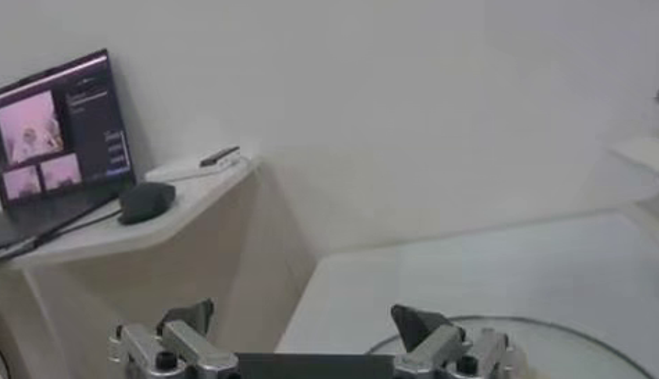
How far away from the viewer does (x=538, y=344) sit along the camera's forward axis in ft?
1.558

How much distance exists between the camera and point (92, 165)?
82.8 cm

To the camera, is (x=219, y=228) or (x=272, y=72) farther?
(x=219, y=228)

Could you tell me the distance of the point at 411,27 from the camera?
0.686 metres

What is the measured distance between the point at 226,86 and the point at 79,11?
0.308 m

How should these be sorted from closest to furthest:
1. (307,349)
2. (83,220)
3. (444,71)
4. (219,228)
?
(307,349), (83,220), (444,71), (219,228)

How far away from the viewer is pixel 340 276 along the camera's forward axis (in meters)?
0.719

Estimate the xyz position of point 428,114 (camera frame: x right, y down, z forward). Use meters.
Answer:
(0.149, -0.114, 0.718)

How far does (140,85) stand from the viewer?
31.69 inches

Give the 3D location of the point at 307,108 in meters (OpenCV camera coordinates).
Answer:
(-0.038, -0.132, 0.756)

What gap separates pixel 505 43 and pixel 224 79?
1.439 ft

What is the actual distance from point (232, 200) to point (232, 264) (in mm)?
134

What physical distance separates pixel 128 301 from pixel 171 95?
48.1 cm

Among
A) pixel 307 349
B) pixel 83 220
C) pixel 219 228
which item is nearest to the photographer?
pixel 307 349

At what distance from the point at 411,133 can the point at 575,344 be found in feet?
1.235

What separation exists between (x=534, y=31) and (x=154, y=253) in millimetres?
776

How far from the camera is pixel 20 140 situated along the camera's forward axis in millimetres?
856

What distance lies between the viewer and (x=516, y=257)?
0.644 meters

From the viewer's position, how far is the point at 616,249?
601 mm

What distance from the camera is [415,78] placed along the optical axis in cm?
70.6

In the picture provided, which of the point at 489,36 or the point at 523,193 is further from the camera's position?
the point at 523,193

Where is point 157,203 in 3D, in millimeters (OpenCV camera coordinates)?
(-212, 17, 545)

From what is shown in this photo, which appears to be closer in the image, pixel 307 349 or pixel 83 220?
pixel 307 349
